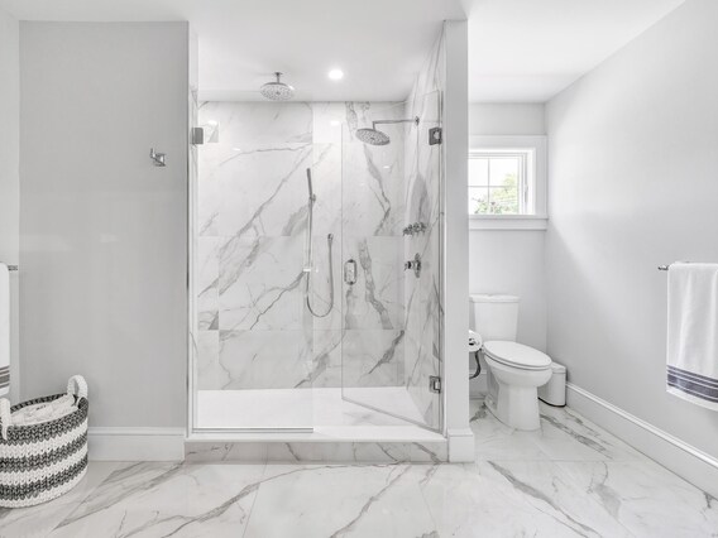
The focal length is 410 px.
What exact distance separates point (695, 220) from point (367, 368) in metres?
1.90

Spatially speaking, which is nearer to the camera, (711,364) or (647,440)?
(711,364)

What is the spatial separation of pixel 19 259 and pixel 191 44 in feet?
4.85

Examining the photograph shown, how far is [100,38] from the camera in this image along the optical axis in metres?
2.20

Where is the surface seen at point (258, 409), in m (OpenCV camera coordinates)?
(-0.57, 0.80, 2.34)

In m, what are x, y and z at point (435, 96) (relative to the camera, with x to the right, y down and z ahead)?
(0.42, -0.96, 2.31)

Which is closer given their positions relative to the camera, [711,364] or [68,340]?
[711,364]

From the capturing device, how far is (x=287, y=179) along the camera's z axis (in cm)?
233

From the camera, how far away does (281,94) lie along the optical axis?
2357 millimetres

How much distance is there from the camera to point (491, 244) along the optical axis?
10.9 ft

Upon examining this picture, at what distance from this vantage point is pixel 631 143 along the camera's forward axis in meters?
2.44

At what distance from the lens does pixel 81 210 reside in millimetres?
2199

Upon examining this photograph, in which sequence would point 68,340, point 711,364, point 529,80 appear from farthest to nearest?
point 529,80 > point 68,340 > point 711,364

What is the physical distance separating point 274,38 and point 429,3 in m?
0.88

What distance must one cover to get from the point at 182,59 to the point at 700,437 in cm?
322

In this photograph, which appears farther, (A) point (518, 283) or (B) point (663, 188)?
(A) point (518, 283)

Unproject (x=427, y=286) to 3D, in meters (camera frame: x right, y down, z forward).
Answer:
(0.40, 0.10, 2.43)

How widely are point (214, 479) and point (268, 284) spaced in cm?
101

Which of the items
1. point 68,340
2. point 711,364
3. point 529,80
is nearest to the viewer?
point 711,364

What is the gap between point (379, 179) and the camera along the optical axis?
2556mm

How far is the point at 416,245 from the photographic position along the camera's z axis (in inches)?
98.9

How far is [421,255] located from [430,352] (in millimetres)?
571

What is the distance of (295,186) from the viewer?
2.35 metres
